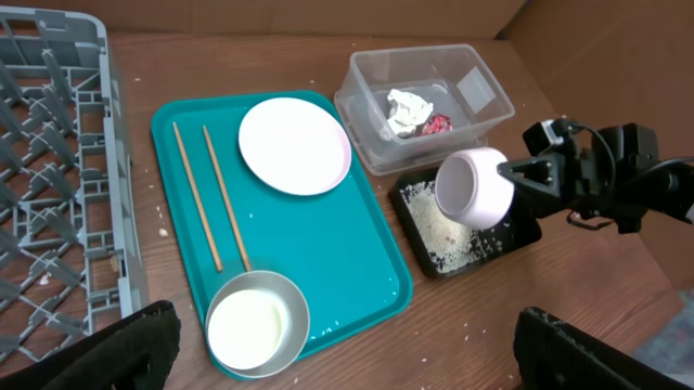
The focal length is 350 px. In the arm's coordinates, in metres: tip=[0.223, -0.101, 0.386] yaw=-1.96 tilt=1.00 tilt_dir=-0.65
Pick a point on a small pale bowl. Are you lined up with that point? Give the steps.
Small pale bowl: at (266, 281)
Where the gripper would land if lowered vertically: (227, 367)
Error right in the picture ≈ 0.031 m
Error up in the picture ≈ 0.100 m
Picture right, in the arm's axes = (cos(yaw), sin(yaw)) = (cos(-1.96), sin(-1.96)) = (-0.379, -0.925)
Picture up, in the arm's axes = (-sin(yaw), cos(yaw)) = (0.925, -0.379)
Move = error right × picture right + error up × picture up = 0.031 × (-0.379, -0.925) + 0.100 × (0.925, -0.379) = (0.081, -0.067) m
Goal = tip + move = (0.223, -0.101) + (0.081, -0.067) = (0.304, -0.168) m
Length of the move = √(0.081² + (-0.067)²) = 0.105 m
Lined up (within 0.02 m)? 0.105 ≥ 0.02, so no
